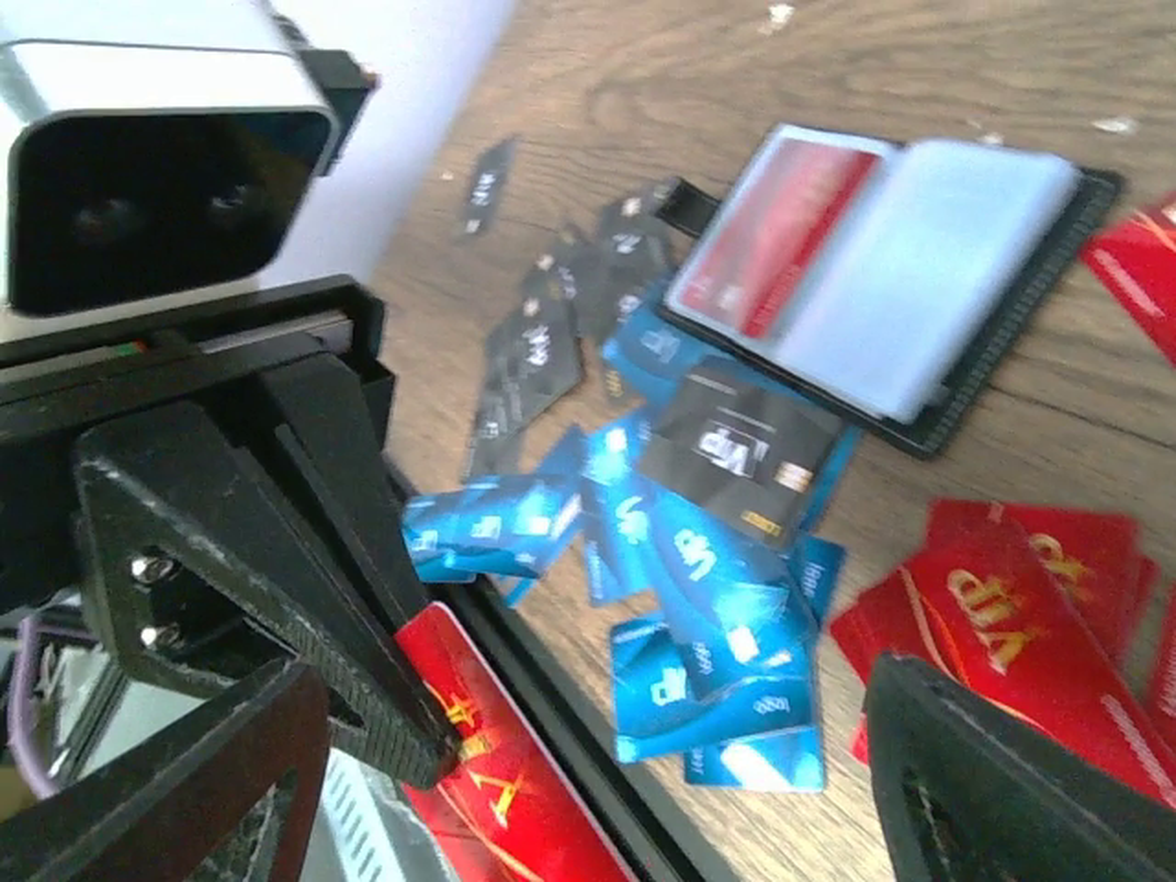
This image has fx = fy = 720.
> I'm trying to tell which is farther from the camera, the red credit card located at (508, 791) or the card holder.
The card holder is more distant.
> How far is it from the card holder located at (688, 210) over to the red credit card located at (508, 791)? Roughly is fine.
The distance is about 29 centimeters.
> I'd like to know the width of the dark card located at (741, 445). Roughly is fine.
5 centimeters or so.
